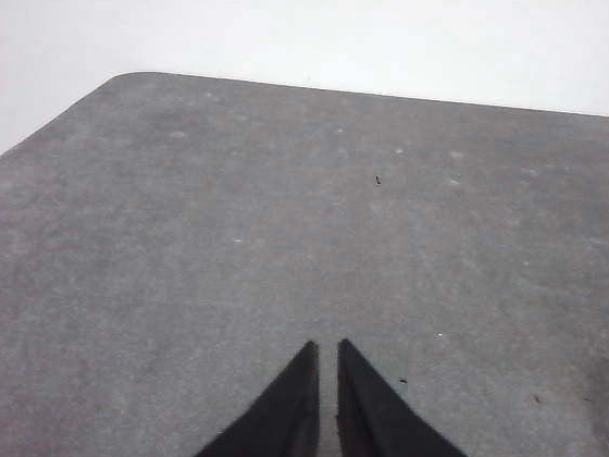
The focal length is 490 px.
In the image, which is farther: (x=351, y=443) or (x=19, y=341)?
(x=19, y=341)

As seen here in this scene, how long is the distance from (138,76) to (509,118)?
50.5cm

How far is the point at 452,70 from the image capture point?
67.6cm

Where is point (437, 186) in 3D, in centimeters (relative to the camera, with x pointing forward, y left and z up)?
(47.0, -12.8, 4.0)

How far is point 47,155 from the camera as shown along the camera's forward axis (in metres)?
0.465

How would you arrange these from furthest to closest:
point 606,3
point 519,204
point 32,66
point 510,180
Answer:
point 32,66
point 606,3
point 510,180
point 519,204

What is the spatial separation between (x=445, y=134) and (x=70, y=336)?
0.463m

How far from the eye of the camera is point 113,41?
2.227 feet

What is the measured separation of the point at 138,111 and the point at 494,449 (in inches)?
19.79

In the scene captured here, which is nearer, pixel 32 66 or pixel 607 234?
pixel 607 234

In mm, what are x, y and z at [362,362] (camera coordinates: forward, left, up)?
(108, -13, -30)

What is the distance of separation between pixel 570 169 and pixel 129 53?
0.574m

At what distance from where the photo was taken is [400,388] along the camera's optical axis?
0.856 ft

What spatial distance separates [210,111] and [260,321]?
1.189ft

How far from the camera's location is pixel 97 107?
580 millimetres

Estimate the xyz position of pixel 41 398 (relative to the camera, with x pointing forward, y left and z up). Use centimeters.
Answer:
(24.4, 12.6, -8.2)

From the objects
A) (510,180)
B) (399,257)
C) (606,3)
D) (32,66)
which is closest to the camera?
(399,257)

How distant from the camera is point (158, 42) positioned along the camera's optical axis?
0.677 m

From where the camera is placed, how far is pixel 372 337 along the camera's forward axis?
11.52 inches

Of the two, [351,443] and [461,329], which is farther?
[461,329]

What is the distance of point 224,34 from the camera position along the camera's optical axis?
0.667 meters

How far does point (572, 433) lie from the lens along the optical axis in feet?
0.800

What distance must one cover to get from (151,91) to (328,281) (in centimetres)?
42.4
